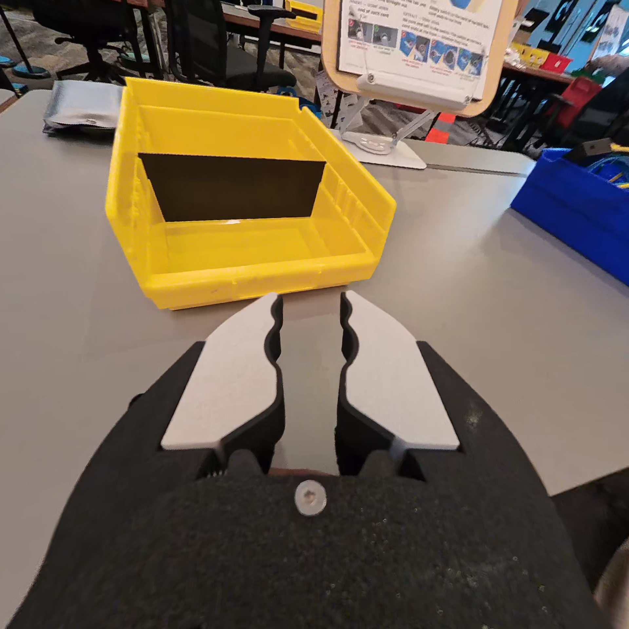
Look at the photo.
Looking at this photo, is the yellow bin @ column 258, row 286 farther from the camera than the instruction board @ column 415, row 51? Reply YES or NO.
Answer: NO
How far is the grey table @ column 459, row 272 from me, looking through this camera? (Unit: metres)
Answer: In camera coordinates, the grey table @ column 459, row 272 has a depth of 0.361 m.
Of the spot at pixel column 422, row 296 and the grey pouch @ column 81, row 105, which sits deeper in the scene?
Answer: Of the spot at pixel column 422, row 296 and the grey pouch @ column 81, row 105, the one farther from the camera is the grey pouch @ column 81, row 105.
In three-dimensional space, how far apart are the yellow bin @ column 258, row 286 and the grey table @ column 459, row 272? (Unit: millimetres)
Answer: Straight-line distance, the yellow bin @ column 258, row 286 to the grey table @ column 459, row 272: 282 mm.
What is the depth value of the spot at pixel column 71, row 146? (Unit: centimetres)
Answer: The spot at pixel column 71, row 146 has a depth from the camera of 38.4 cm.
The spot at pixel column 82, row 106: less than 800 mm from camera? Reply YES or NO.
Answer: YES
